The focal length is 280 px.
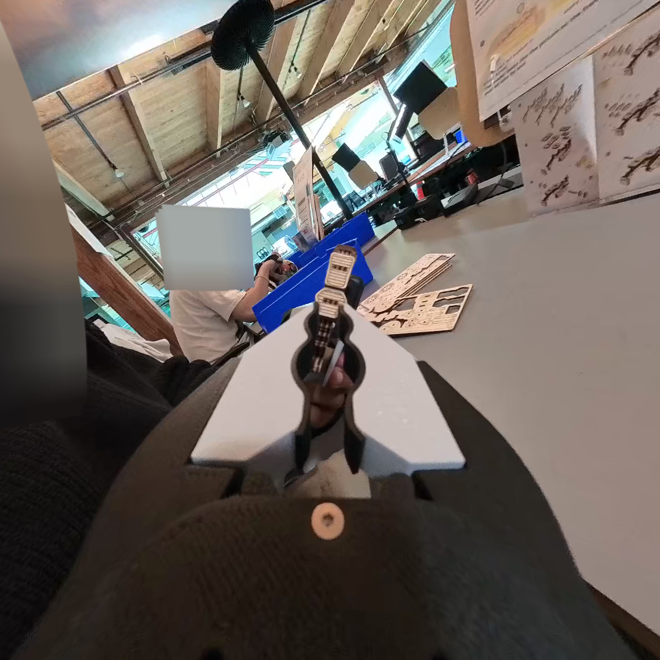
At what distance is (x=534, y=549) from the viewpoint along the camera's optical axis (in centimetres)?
5.0

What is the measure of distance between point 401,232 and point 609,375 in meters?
0.814

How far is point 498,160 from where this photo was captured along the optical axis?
1960 millimetres

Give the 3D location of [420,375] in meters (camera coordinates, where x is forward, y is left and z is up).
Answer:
(0.088, -0.029, -0.014)

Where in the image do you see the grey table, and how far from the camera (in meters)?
(535, 321), 0.255 meters

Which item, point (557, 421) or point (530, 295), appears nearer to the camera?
point (557, 421)

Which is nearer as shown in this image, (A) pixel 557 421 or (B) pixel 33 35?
(A) pixel 557 421

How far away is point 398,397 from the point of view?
0.080 m

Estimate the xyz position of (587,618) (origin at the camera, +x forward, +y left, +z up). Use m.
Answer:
(0.042, -0.039, -0.044)

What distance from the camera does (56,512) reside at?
0.544 ft

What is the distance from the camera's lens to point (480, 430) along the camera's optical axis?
7.1 centimetres

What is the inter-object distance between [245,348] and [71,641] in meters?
1.109

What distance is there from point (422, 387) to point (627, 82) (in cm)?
45.5

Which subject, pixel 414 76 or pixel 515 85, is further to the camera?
pixel 414 76

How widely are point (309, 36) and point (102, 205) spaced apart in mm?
4434

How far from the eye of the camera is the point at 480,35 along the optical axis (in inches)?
16.26

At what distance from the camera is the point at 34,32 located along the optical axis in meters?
1.598

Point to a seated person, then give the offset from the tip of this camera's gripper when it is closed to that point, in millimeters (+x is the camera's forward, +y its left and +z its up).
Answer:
[207, 321], offset (1019, 518, 21)

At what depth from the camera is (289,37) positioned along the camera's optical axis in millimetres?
4011
